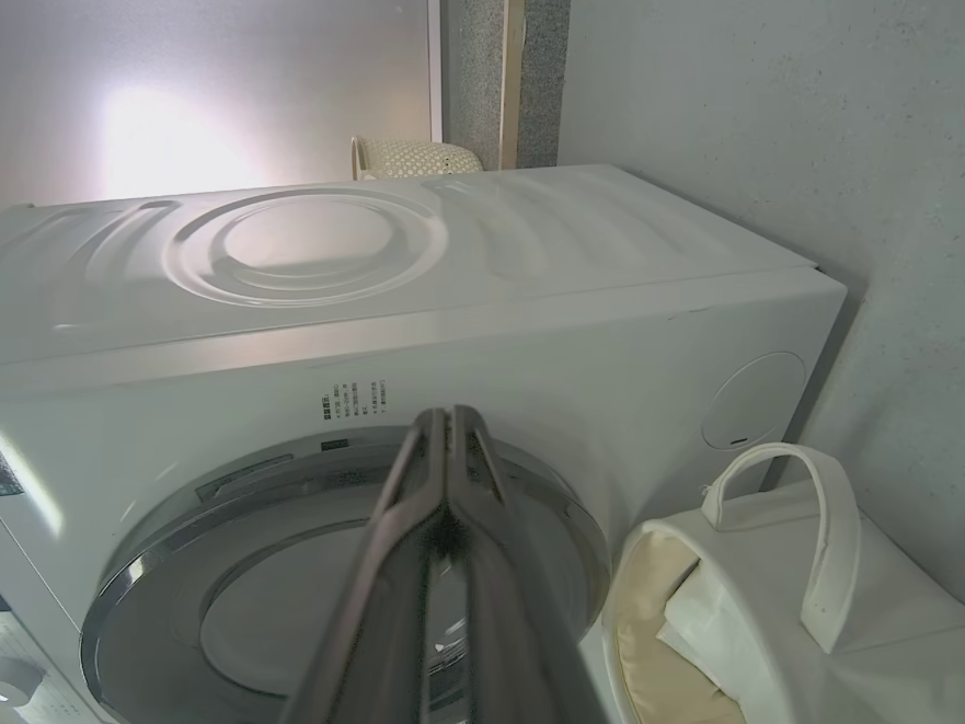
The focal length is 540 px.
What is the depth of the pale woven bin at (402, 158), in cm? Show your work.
Real size ≈ 24.3 cm
Endpoints: (352, 158), (477, 158)
Size in pixels = 477 − 352 = 125 px
Distance = focal length × real size ÷ size in pixels = 540 × 24.3 ÷ 125 = 105.0 cm
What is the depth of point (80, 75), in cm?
104.2
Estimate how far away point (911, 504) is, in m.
0.452
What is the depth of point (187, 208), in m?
0.559
